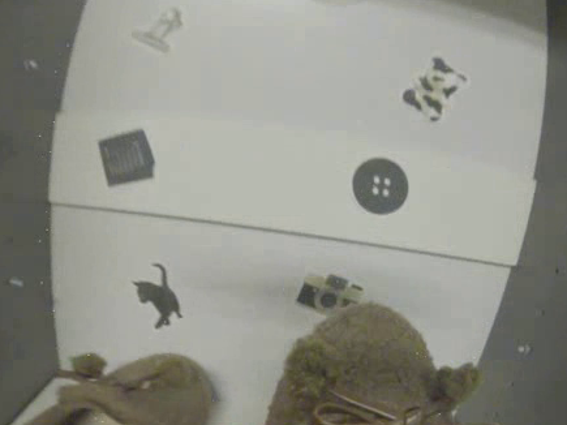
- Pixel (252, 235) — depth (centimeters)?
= 27.4
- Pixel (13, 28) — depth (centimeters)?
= 18.6
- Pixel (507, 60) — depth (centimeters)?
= 26.2
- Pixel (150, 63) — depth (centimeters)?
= 26.2
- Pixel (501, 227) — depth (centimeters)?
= 27.4
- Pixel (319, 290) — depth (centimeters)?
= 27.8
